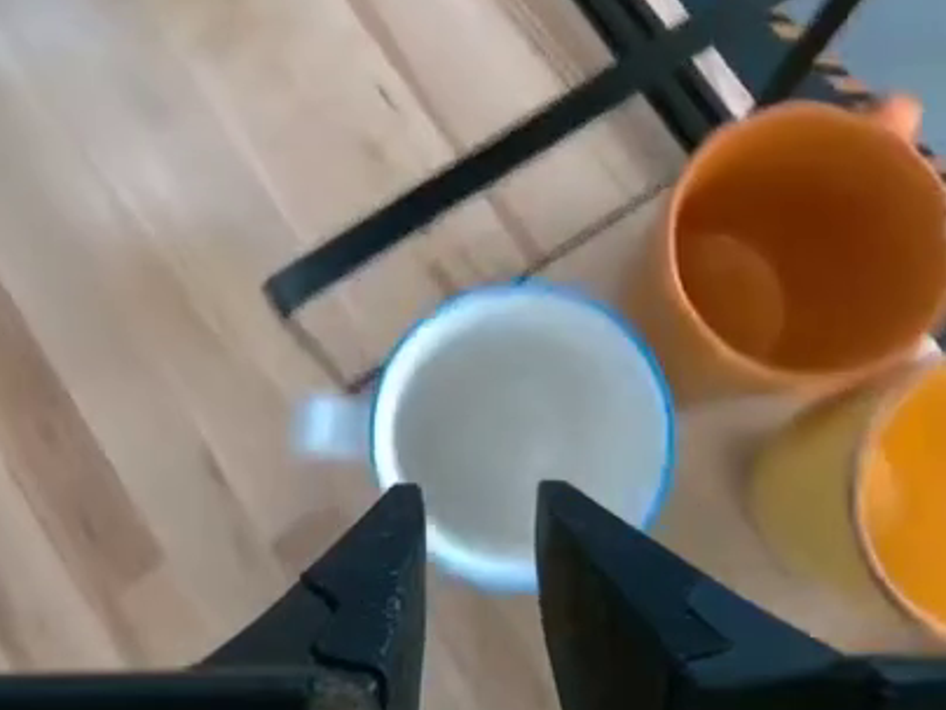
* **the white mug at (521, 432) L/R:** right
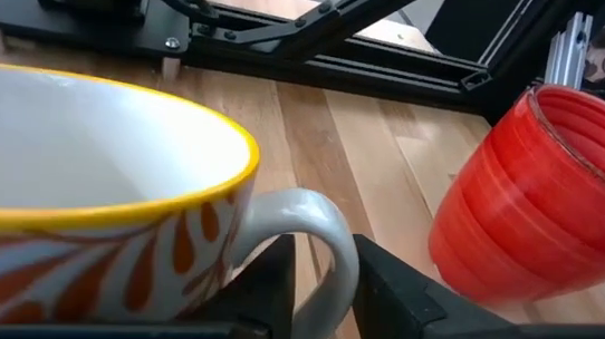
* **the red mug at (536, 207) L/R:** right
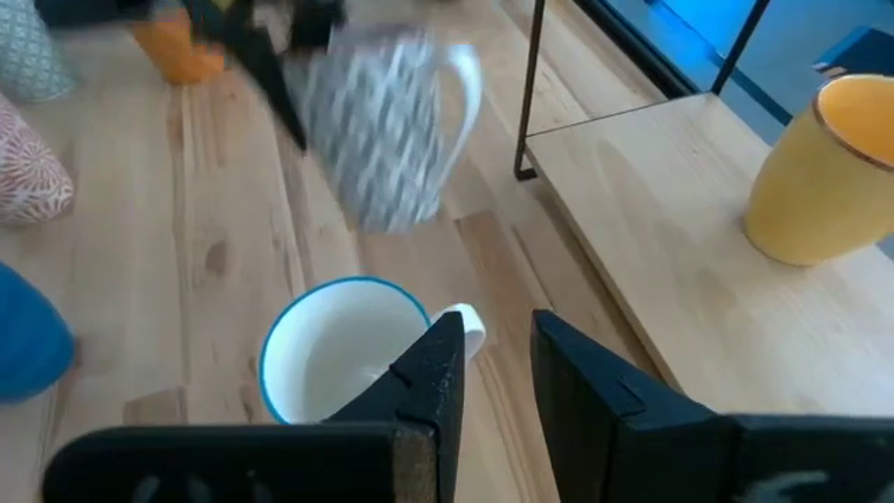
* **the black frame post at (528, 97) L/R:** right
